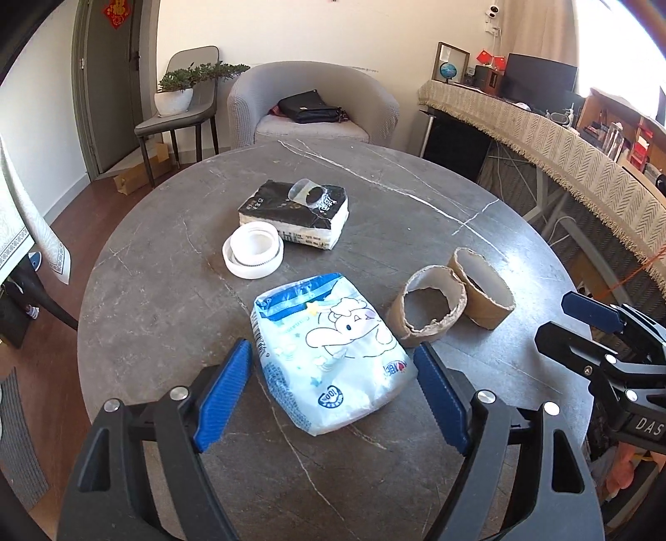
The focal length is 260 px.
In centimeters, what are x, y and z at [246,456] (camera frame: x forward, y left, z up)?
(8.6, 3.7, -7.8)

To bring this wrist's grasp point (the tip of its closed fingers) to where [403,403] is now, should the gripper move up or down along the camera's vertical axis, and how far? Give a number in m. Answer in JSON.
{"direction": "down", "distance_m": 0.028}

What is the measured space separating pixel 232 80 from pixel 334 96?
0.622 metres

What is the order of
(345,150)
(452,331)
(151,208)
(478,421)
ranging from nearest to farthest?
(478,421), (452,331), (151,208), (345,150)

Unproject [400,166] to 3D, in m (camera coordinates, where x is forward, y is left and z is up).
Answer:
(0.324, -0.096, 0.153)

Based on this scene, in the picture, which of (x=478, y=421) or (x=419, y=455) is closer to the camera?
(x=478, y=421)

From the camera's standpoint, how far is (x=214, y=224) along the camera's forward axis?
0.628 ft

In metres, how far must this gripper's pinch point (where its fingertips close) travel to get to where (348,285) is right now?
0.033

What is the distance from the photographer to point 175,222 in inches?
7.49

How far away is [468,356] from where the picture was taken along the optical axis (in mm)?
133

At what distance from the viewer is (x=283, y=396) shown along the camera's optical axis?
9.6cm

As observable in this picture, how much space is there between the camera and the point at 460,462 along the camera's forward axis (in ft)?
0.291

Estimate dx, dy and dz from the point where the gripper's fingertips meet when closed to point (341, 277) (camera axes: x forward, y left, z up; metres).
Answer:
(0.013, -0.006, 0.034)

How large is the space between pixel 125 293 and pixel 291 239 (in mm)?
126

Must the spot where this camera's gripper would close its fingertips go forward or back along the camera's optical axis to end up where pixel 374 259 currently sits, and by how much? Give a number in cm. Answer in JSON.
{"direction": "forward", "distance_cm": 5.2}

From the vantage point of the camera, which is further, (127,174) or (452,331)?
(127,174)

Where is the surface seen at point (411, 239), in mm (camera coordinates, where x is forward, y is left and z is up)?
(204, -67, 30)

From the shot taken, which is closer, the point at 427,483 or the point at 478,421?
the point at 478,421

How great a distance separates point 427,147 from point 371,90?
0.564m

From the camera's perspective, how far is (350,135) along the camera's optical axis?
37.75 inches

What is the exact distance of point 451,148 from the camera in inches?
51.44

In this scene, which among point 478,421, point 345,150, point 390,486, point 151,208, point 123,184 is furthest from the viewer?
point 123,184

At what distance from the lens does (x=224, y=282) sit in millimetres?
152

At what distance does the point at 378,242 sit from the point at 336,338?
0.343ft

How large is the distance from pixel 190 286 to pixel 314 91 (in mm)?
1448

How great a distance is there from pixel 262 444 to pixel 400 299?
0.100m

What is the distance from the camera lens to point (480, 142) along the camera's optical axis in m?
1.256
